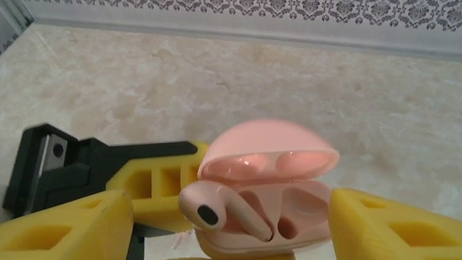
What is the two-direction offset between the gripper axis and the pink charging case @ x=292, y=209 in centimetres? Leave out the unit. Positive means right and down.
[2.0, 0.9]
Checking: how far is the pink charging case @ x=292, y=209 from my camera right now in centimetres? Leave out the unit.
10.3
